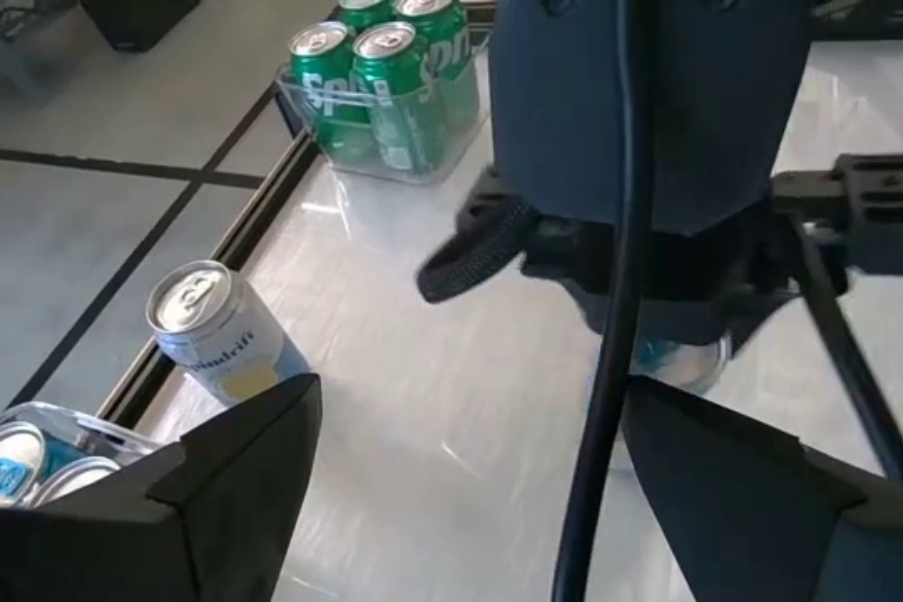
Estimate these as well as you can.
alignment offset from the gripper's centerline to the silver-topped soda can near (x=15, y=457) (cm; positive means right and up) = -21.6, -10.6
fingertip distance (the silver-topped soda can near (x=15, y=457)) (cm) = 27.2
